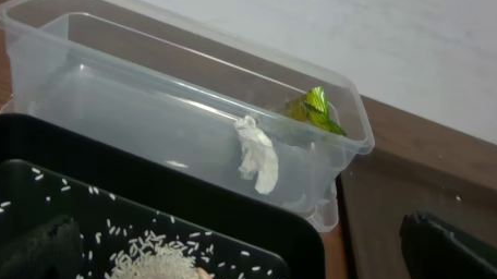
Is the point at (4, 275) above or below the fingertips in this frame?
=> below
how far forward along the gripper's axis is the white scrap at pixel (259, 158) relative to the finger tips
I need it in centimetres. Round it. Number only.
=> 18
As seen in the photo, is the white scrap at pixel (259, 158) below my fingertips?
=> no
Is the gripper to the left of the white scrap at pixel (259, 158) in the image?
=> yes
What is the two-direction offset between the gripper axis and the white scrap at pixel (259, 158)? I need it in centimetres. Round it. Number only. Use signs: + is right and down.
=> (2, 10)
